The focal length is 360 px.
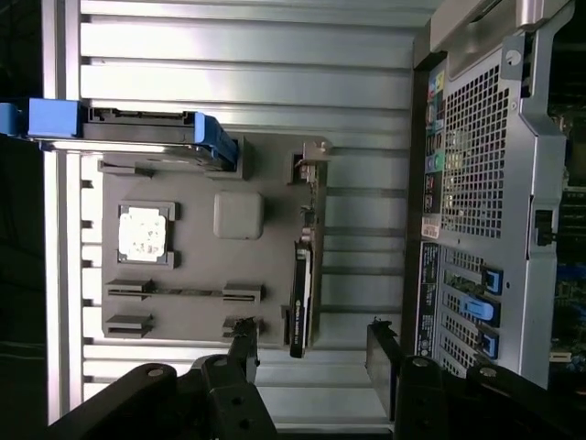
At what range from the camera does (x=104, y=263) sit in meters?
0.352

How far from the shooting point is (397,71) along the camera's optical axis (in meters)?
0.350

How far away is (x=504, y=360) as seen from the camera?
0.212 metres

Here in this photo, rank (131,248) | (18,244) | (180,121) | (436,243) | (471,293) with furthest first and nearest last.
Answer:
1. (18,244)
2. (131,248)
3. (436,243)
4. (471,293)
5. (180,121)

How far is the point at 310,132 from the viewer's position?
1.166ft

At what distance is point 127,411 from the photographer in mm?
82

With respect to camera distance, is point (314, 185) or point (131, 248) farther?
point (131, 248)

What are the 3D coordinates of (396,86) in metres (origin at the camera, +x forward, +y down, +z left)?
(0.352, -0.135, -0.103)

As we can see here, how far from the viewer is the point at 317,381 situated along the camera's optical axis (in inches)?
14.68

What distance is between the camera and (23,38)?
1171 mm

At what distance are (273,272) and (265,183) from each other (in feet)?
0.288

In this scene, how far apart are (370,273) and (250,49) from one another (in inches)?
9.84

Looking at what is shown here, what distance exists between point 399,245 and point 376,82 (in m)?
0.162

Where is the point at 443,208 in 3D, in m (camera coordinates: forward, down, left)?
(0.301, -0.013, -0.127)

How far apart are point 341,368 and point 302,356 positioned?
0.326 ft

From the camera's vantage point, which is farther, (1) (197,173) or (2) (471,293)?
(1) (197,173)

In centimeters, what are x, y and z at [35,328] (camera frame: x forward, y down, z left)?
(123.9, 36.2, 89.3)

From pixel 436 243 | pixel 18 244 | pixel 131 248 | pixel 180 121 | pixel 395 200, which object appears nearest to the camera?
pixel 180 121

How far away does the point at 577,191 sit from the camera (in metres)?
0.342

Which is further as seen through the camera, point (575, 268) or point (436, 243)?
point (575, 268)

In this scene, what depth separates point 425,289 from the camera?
34.9 cm

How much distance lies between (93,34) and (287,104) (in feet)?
0.655

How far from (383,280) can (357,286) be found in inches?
1.04
